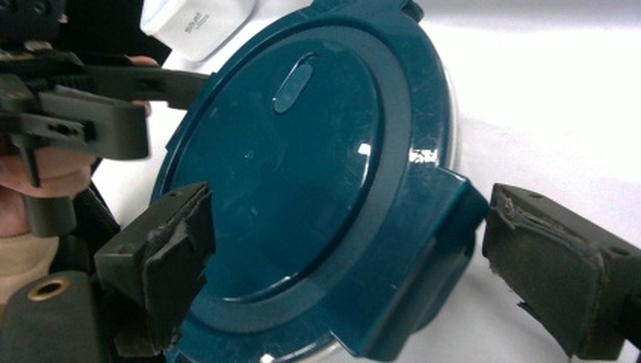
<question>I need the depth offset of the point at 492,298 relative to the point at 570,324, please.</question>
<answer>~6.4 centimeters</answer>
<question>In this photo, does the point at 349,91 lie less than 20 centimeters from the point the shot was taken from?</question>
<answer>yep</answer>
<question>Which object has the greater depth, the point at 129,325 or the point at 617,17?</question>
<answer>the point at 617,17</answer>
